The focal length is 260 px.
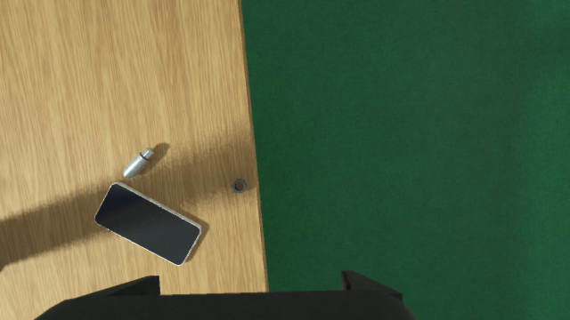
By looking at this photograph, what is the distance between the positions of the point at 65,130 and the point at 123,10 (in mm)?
187

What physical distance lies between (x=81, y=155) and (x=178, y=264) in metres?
0.211

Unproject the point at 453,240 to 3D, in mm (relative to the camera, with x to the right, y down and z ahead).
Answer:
(700, 334, 1091)

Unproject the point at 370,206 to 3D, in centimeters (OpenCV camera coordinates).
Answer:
(34.6, 19.0, 106.8)

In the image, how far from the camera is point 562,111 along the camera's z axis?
1043 millimetres

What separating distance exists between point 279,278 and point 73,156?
917mm

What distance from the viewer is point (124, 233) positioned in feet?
1.257

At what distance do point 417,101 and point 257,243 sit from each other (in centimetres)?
91.3

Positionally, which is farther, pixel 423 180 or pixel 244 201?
pixel 423 180

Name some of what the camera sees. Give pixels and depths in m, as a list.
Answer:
- plug [138,163]: 0.363 m
- phone [148,223]: 0.382 m
- nut [239,190]: 0.379 m

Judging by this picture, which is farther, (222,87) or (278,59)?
(278,59)

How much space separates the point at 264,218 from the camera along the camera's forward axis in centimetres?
106.5

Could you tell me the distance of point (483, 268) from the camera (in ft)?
3.630

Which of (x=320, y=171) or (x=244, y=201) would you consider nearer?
(x=244, y=201)

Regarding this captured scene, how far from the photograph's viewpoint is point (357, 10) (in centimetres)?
98.7

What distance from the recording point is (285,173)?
3.436 ft

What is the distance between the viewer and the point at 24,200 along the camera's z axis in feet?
1.258

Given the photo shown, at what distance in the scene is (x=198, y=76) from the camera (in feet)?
1.213
